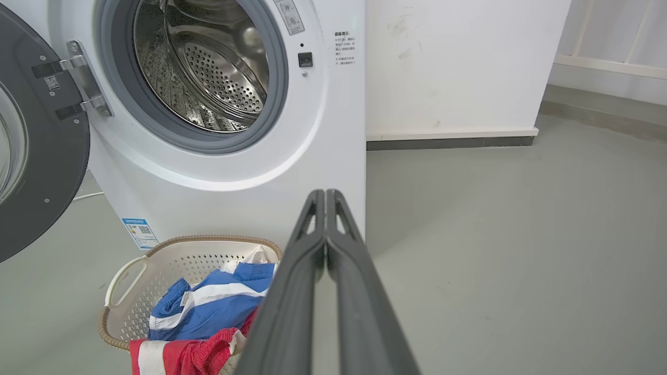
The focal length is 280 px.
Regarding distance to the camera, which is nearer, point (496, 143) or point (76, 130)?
point (76, 130)

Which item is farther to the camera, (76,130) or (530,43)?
(530,43)

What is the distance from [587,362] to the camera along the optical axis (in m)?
0.504

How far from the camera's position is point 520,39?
924mm

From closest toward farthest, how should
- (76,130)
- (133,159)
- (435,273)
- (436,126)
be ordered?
(76,130)
(133,159)
(435,273)
(436,126)

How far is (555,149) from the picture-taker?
1101mm

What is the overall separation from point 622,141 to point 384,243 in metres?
1.133

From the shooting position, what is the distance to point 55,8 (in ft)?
1.371

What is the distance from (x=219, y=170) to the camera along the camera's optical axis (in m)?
0.588

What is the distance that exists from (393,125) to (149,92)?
2.761ft

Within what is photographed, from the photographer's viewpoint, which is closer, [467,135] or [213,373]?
[213,373]

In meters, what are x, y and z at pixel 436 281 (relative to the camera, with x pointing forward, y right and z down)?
(0.662, 0.235, 0.217)

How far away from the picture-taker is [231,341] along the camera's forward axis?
389mm

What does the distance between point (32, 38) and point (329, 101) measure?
48.5 centimetres

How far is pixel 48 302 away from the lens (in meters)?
0.656

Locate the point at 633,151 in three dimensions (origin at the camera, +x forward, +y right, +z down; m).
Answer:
(1.058, 1.132, -0.134)

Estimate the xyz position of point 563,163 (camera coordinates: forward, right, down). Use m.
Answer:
(1.020, 0.819, -0.087)

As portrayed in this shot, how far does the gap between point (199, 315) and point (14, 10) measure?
60.6 cm

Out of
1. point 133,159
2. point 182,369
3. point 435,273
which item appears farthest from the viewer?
point 435,273

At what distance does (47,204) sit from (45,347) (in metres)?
0.352

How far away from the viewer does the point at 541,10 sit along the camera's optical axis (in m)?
0.871

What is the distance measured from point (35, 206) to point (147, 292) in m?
0.254

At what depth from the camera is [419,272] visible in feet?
2.248
